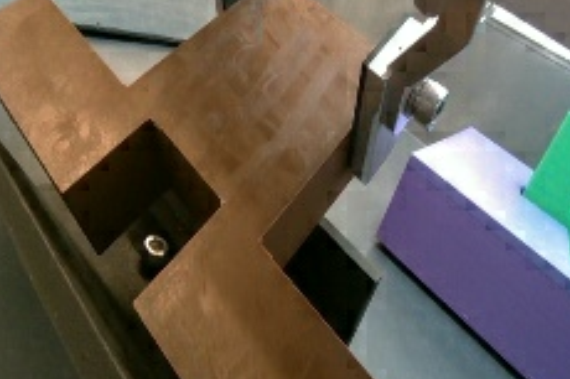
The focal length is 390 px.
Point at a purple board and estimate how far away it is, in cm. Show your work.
Location: (457, 216)
Opposite edges: (477, 334), (566, 240)
Size in the image = √((566 - 477)² + (334 - 240)²) = 129 px
Real size ≈ 7.6 cm
Distance from the camera = focal length · real size / size in the image = 390 · 7.6 / 129 = 23.0 cm
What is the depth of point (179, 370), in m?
0.087
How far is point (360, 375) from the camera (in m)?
0.089
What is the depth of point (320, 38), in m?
0.143
